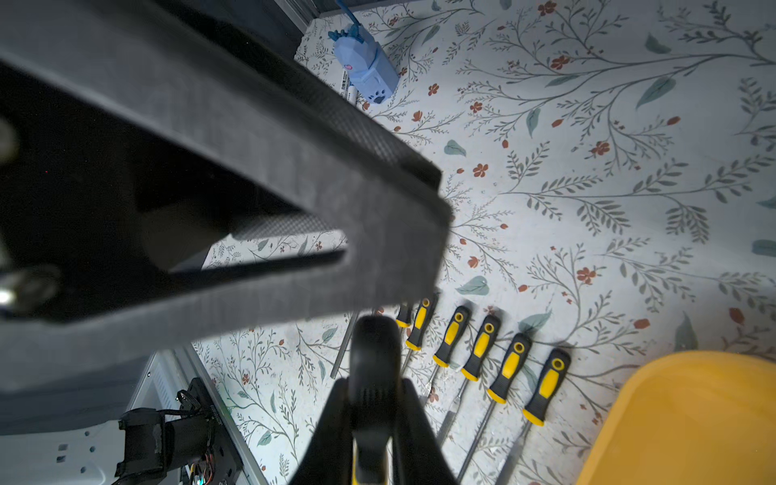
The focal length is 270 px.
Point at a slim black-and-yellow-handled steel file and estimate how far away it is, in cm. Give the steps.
Pixel: (559, 361)
Edges: (531, 422), (563, 350)
Span in the image = √((563 − 531)² + (422 − 350)²) = 79 px
Physical span ≈ 6.3 cm
Depth = focal length × physical span ÷ span in the image = 270 × 6.3 ÷ 79 = 21.5 cm
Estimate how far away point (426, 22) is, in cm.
42.4
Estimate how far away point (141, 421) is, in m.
0.386
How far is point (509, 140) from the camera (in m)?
0.309
